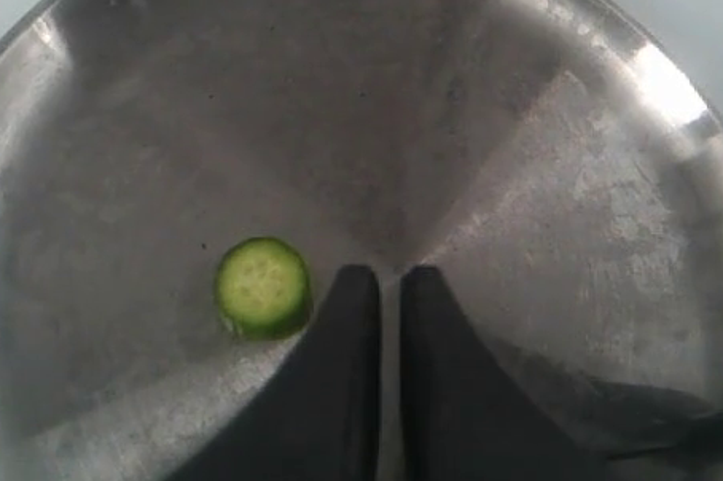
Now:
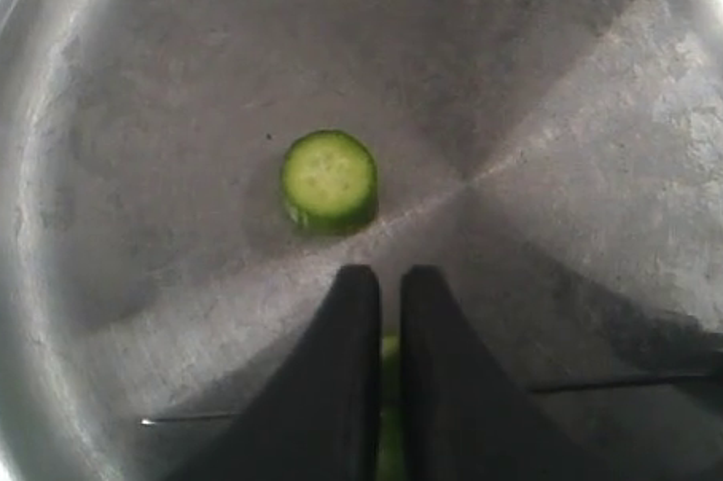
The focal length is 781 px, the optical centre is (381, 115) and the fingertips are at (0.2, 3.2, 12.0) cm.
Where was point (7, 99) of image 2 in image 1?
out of view
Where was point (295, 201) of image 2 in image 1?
[229, 312]
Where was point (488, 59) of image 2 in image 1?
[415, 151]
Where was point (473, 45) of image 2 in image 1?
[400, 138]
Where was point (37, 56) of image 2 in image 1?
out of view
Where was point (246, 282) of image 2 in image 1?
[184, 395]
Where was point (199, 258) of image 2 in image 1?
[138, 375]
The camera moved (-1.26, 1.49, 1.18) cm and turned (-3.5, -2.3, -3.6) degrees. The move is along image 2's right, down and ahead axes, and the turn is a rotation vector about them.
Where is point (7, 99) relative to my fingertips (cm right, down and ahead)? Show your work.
In image 1: out of view, so can't triangulate
Depth by eye ≈ 19.8 cm
Right of the camera = (x − centre x) × depth ÷ focal length = (7 − 381) × 19.8 ÷ 781 = -9.5 cm
Down from the camera = (y − centre y) × depth ÷ focal length = (99 − 115) × 19.8 ÷ 781 = -0.4 cm
Offset = (right, down, depth) − fingertips = (-9.5, -0.4, 19.8) − (0.2, 3.2, 12.0) = (-9.7, -3.6, 7.8) cm
Between the fingers? no
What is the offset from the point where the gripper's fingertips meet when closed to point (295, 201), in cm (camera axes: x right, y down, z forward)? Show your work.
In image 1: (229, 312)
Lens distortion: small
Corrected for the turn = (229, 312) rotated by (3.5, 2.3, 3.6) degrees = (253, 252)
Disparity in y = 252 − 201 = 51 px
Pixels from centre = 252 − 115 = 137 px
Depth = (focal length × move down − pixels from centre × move ahead) ÷ disparity = (781 × 1.49 − 137 × 1.18) ÷ 51 = (1163.69 − 161.66) ÷ 51 = 1002.03 ÷ 51 = 19.6 cm
Right of the camera = (x − centre x) × depth ÷ focal length = (295 − 381) × 19.6 ÷ 781 = -2.2 cm
Down from the camera = (y − centre y) × depth ÷ focal length = (201 − 115) × 19.6 ÷ 781 = 2.2 cm
Offset = (right, down, depth) − fingertips = (-2.2, 2.2, 19.6) − (0.2, 3.2, 12.0) = (-2.4, -1.0, 7.6) cm
Between the fingers? no
